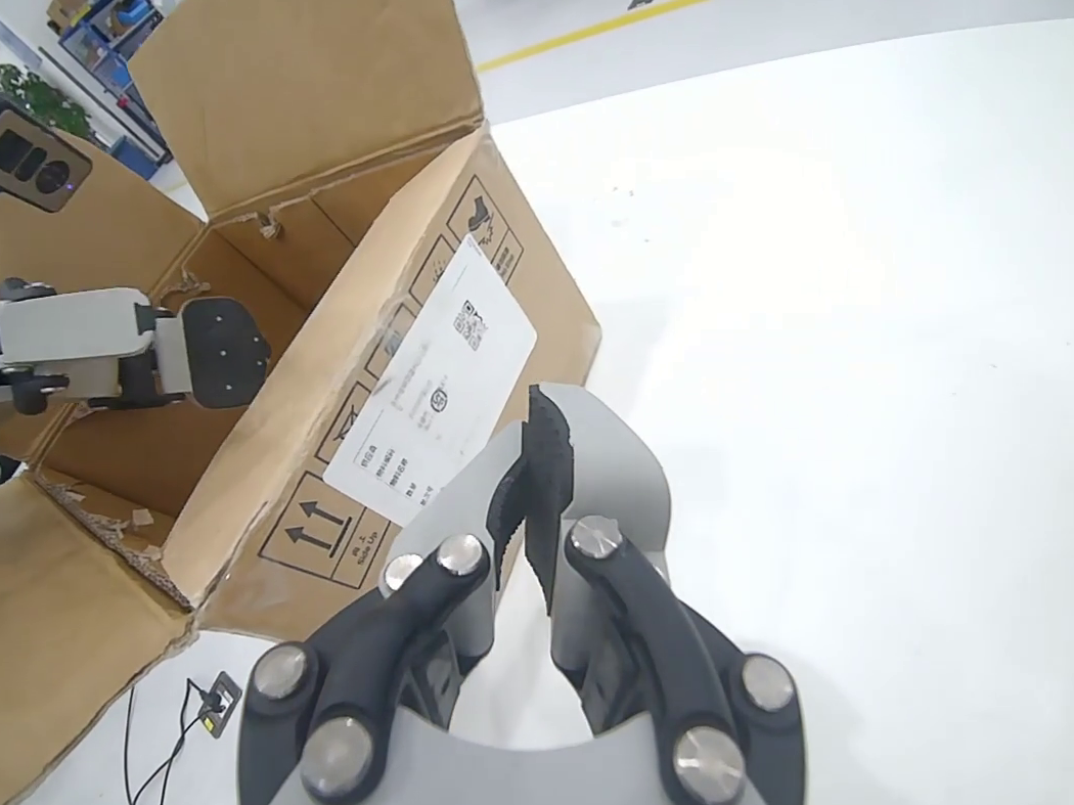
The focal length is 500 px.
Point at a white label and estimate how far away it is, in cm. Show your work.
Pixel: (428, 419)
Endpoints: (374, 510), (505, 287)
Apparent size = √((505 − 374)² + (510 − 287)²) = 259 px
True size ≈ 12.3 cm
Depth = focal length × true size ÷ apparent size = 500 × 12.3 ÷ 259 = 23.7 cm
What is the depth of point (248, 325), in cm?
26.1
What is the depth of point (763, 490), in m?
0.25
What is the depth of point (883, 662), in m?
0.19
